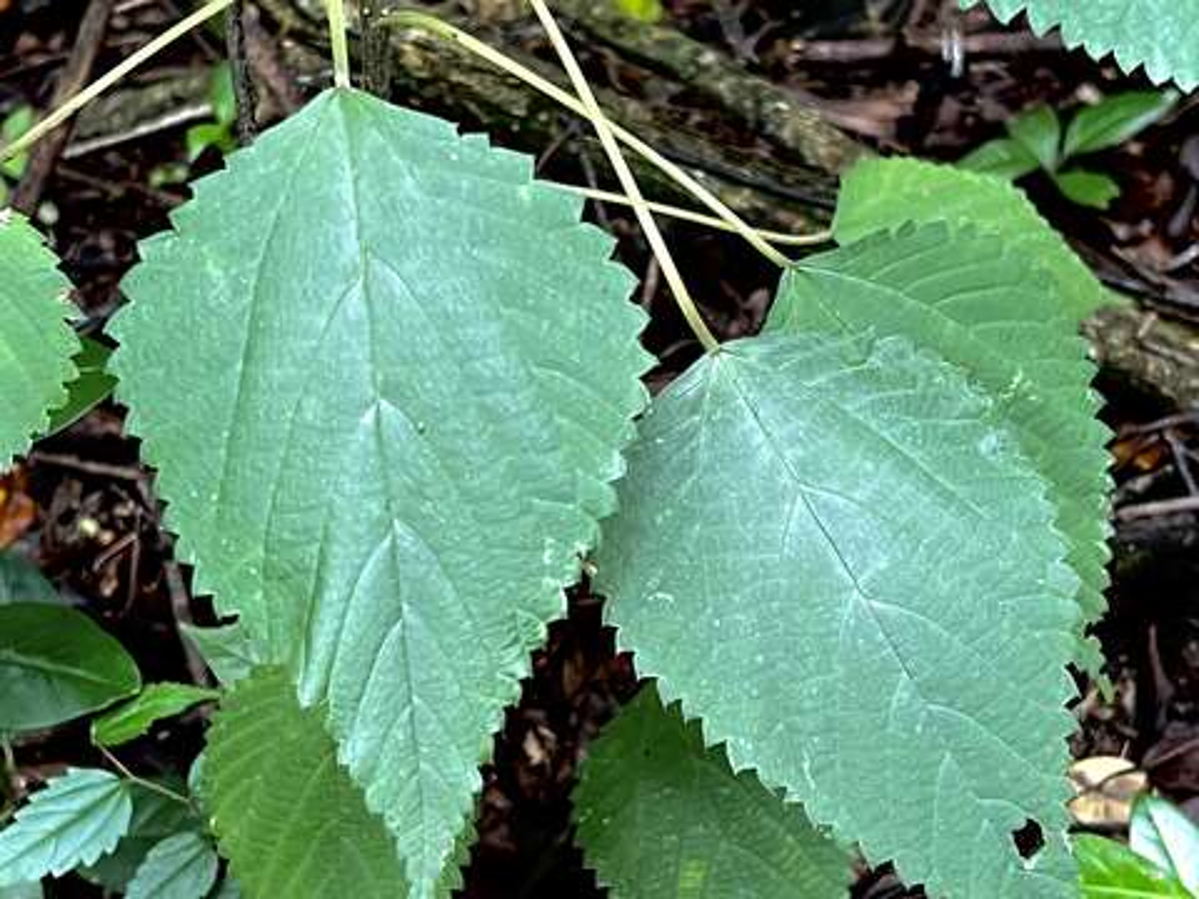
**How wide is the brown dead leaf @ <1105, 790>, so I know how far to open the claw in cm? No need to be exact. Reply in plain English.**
It measures about 2 cm.

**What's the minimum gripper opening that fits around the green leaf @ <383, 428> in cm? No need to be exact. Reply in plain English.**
Just about 9 cm.

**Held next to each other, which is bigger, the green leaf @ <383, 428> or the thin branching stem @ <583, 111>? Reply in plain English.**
The green leaf comes out bigger.

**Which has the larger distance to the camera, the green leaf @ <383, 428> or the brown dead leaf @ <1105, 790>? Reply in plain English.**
Farther: the brown dead leaf

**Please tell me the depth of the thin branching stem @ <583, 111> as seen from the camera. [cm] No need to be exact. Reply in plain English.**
The depth is 51 cm.

